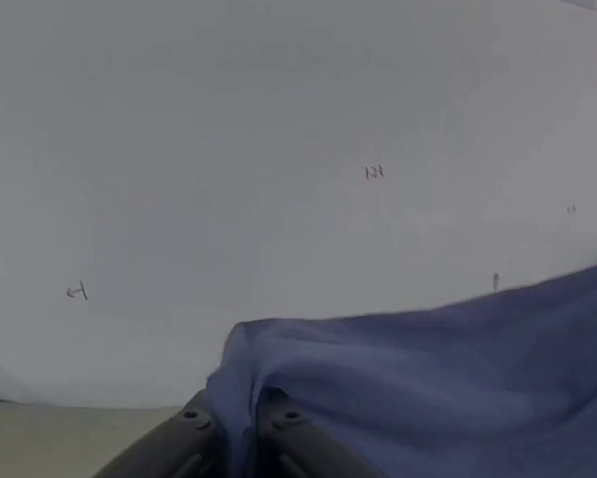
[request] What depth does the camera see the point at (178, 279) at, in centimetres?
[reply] 75.5 cm
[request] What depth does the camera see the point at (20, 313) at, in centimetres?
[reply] 71.0 cm
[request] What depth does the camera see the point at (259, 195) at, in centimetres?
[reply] 74.5 cm
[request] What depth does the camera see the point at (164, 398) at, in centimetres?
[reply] 81.3 cm
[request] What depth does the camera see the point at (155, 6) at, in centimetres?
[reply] 61.5 cm
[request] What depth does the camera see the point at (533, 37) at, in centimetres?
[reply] 77.6 cm
